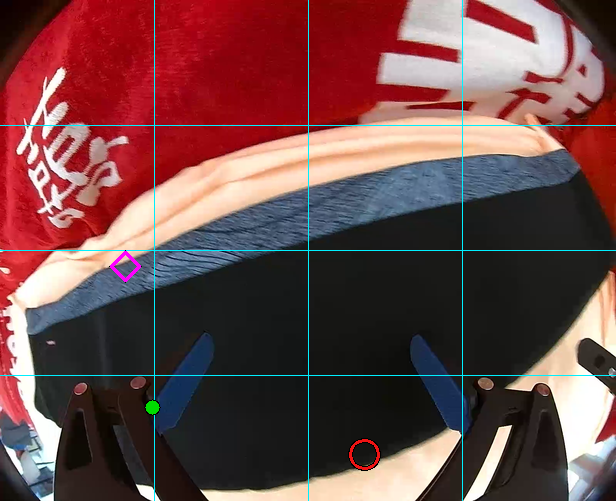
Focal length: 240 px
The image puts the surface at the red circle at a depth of 0.14 meters.
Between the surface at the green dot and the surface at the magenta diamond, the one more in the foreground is the surface at the green dot.
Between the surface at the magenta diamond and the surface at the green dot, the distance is 0.23 meters.
